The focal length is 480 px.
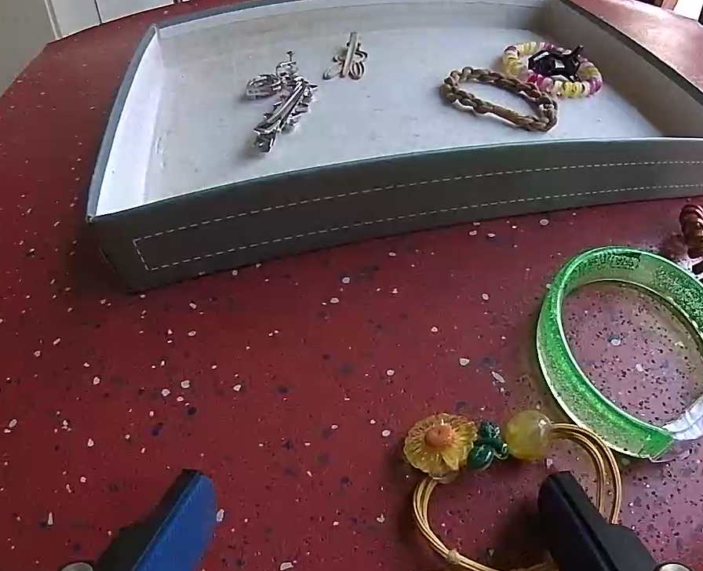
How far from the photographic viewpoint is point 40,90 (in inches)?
12.54

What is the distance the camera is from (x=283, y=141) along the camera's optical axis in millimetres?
215

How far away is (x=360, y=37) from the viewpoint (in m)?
0.294

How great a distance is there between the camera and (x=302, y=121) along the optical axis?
0.226m

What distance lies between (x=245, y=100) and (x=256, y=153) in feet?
0.182

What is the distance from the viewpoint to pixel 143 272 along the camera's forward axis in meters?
0.157

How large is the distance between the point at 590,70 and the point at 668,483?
249mm

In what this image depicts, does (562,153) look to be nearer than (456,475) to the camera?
No

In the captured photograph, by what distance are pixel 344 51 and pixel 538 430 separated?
254 mm

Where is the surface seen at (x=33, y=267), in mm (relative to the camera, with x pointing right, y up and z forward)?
(-140, 12, 181)

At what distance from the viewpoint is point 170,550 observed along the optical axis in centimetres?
8.1

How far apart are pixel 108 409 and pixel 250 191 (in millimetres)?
81

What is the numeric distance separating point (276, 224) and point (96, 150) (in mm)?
153

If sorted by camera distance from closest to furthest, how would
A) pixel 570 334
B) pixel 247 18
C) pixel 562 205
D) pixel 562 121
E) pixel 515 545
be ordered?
pixel 515 545, pixel 570 334, pixel 562 205, pixel 562 121, pixel 247 18

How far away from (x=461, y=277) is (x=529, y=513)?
82mm

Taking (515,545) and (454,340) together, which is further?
(454,340)

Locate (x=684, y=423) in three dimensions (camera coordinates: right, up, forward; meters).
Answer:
(0.092, -0.035, 0.107)

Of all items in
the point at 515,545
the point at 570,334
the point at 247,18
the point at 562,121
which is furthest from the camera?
the point at 247,18

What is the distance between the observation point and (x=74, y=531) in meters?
0.111

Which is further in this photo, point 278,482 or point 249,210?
point 249,210

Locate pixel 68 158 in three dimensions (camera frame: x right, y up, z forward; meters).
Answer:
(-0.160, 0.077, 0.236)

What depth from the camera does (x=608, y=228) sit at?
0.587 ft

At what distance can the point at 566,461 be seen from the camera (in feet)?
0.391
